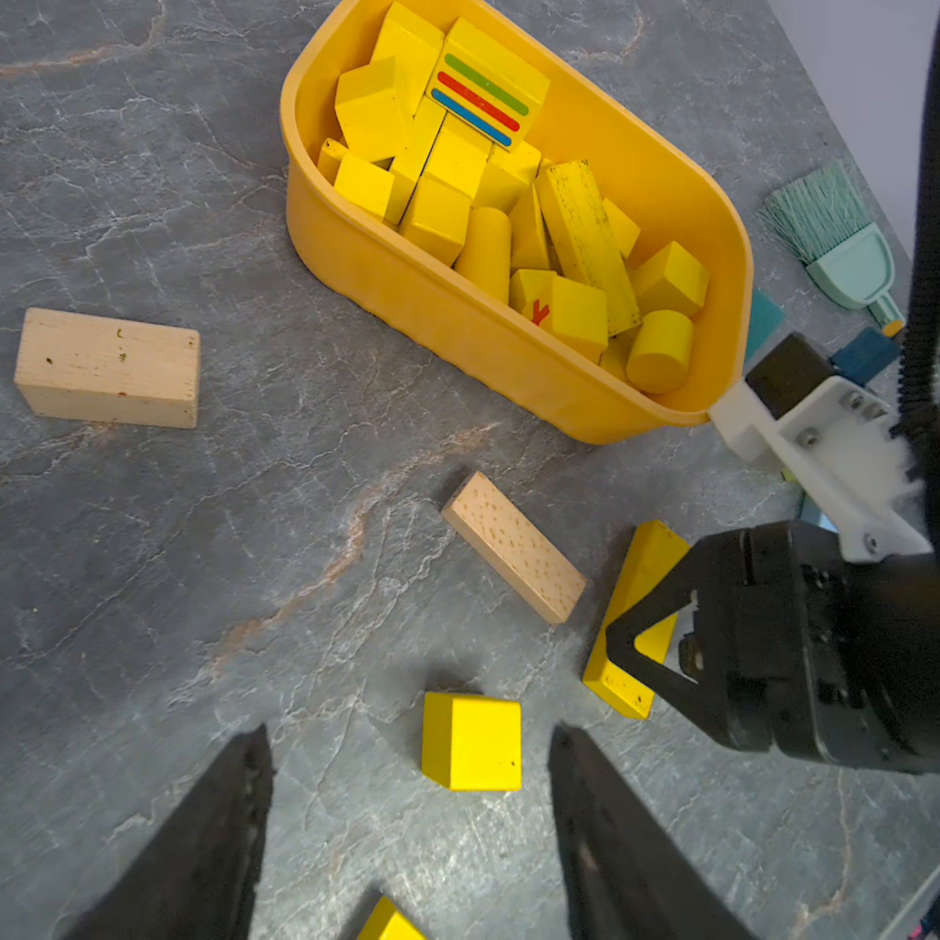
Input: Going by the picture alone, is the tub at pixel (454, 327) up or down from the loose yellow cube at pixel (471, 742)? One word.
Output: Up.
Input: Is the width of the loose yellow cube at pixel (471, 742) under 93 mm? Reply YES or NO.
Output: YES.
